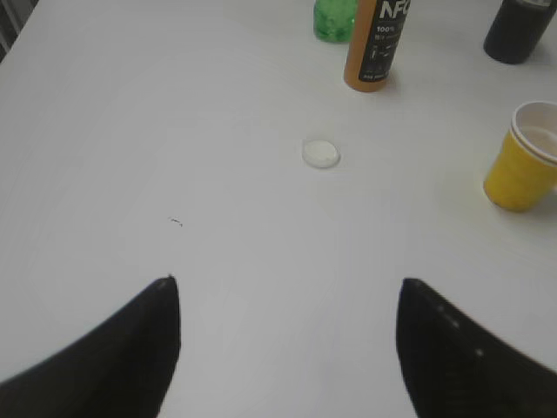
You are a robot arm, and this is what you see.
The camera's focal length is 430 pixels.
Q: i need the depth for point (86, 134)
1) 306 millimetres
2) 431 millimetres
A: 2
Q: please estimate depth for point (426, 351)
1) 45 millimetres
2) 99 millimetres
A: 2
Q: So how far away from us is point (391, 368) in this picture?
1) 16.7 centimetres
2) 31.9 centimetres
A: 2
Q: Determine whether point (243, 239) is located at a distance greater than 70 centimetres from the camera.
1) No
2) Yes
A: 1
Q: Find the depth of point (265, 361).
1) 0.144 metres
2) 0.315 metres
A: 2
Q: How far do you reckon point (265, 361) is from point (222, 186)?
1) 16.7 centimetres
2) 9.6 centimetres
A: 1
